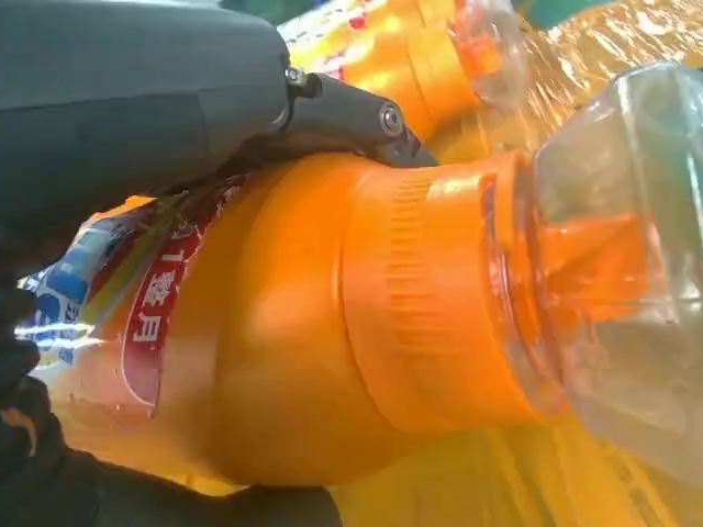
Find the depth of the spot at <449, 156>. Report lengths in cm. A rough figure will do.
29
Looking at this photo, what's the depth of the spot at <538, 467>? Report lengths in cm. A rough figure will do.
14
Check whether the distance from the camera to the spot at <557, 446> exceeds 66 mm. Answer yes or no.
yes
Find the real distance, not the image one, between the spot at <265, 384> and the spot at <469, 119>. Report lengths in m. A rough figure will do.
0.26
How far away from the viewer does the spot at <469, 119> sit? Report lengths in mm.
311
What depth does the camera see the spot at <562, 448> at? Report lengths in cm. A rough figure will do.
14
